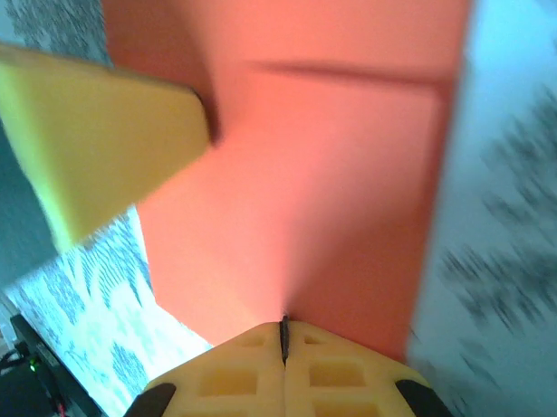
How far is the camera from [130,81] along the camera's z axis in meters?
0.068

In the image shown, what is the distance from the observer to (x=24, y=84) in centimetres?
5.4

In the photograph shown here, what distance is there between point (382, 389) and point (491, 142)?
0.044 metres

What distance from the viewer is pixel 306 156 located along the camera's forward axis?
71 millimetres

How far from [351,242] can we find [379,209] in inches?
0.40

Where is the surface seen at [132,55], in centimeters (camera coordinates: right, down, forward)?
(-4.1, -4.3, 9.8)

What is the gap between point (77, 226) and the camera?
0.063 metres

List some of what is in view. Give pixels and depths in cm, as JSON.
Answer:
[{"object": "sheet", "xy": [332, 170], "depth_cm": 6.9}]

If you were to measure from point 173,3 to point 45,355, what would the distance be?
396 mm

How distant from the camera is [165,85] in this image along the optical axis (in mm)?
74

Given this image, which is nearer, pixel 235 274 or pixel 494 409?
pixel 494 409

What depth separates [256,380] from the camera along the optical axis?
0.221 ft

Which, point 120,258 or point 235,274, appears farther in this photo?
point 120,258

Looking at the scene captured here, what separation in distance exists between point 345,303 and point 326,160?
0.106ft

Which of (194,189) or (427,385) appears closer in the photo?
(427,385)

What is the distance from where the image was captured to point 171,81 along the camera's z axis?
0.091 metres

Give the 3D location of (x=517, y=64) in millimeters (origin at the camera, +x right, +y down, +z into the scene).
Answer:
(31, -19, 45)

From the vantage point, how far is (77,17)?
0.360 ft
